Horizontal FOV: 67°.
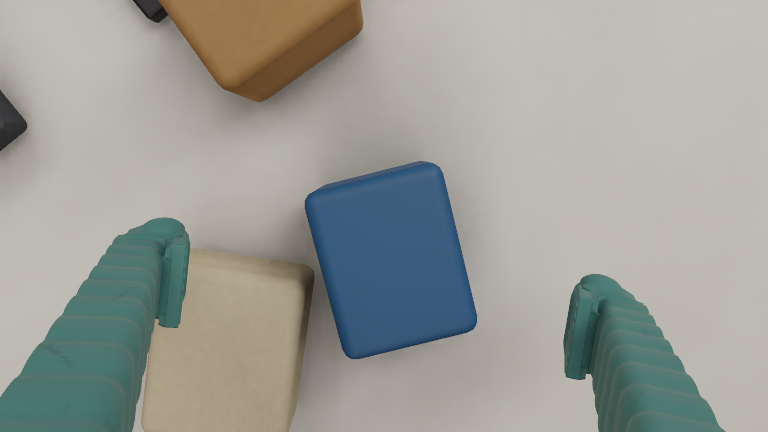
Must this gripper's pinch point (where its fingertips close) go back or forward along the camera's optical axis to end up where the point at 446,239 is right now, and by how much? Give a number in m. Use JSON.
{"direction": "forward", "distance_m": 0.022}

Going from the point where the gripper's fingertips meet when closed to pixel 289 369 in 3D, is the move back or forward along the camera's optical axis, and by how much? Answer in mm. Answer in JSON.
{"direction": "forward", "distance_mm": 52}

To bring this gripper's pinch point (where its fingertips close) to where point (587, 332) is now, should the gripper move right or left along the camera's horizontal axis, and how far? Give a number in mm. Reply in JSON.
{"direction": "right", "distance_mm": 93}

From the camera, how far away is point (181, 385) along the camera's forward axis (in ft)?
1.154

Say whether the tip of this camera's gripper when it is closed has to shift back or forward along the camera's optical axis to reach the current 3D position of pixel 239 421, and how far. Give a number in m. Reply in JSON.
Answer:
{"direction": "forward", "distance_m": 0.054}

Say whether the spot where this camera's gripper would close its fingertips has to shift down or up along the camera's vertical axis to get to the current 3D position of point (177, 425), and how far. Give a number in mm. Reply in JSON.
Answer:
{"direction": "down", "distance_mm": 88}

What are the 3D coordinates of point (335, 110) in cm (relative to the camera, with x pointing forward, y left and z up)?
(39.4, 3.3, 7.1)

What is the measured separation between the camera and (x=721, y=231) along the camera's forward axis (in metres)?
0.403

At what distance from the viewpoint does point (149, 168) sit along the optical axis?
0.397 meters

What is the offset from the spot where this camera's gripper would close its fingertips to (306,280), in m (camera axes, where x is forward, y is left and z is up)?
(0.064, 0.046, -0.002)

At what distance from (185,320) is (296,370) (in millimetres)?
74

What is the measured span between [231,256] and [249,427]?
0.108 metres

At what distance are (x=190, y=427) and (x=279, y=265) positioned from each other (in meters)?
0.111

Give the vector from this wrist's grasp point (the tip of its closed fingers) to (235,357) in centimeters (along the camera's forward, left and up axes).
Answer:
(4.9, 8.6, -4.6)

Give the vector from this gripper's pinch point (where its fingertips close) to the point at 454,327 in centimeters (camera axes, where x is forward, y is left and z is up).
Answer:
(2.8, -4.2, -2.4)

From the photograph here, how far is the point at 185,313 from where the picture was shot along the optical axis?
347 millimetres

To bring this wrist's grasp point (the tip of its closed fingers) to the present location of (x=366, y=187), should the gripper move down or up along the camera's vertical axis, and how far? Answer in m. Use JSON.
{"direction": "up", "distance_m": 0.054}

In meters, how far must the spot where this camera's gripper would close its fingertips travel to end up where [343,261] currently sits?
0.033

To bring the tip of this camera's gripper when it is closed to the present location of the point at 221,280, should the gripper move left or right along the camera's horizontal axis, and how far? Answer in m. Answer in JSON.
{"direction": "left", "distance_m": 0.093}

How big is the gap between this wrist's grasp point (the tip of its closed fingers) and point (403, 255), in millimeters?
31
